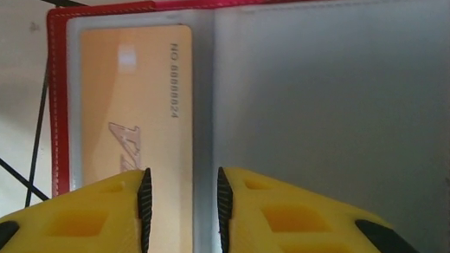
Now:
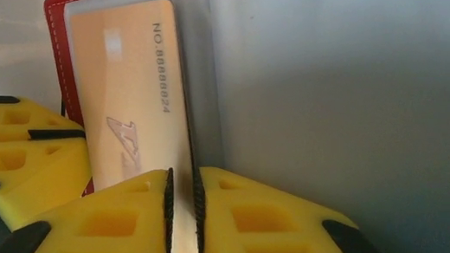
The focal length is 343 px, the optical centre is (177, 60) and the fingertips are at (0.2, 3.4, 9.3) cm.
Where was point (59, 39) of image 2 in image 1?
[56, 47]
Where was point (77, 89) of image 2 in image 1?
[70, 95]
